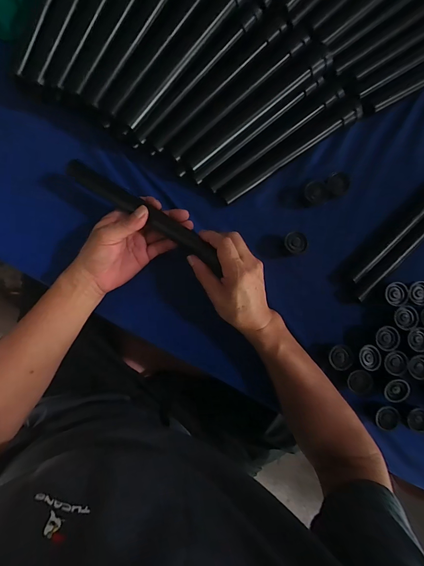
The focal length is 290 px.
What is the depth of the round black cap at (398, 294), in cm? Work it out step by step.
Endpoints: (396, 281), (396, 307)
Physical span ≈ 3.6 cm
Span in the image = 307 - 281 = 26 px
Depth = focal length · physical span / span in the image = 290 · 3.6 / 26 = 40.2 cm
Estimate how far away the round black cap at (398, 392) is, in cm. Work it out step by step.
Endpoints: (383, 390), (410, 390)
Physical span ≈ 3.8 cm
Span in the image = 410 - 383 = 27 px
Depth = focal length · physical span / span in the image = 290 · 3.8 / 27 = 40.8 cm
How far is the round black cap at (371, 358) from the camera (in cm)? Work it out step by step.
Endpoints: (369, 344), (369, 371)
Physical span ≈ 3.7 cm
Span in the image = 371 - 344 = 27 px
Depth = focal length · physical span / span in the image = 290 · 3.7 / 27 = 39.7 cm
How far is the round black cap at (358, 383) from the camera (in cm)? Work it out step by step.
Endpoints: (346, 382), (373, 382)
Physical span ≈ 3.8 cm
Span in the image = 373 - 346 = 27 px
Depth = focal length · physical span / span in the image = 290 · 3.8 / 27 = 40.8 cm
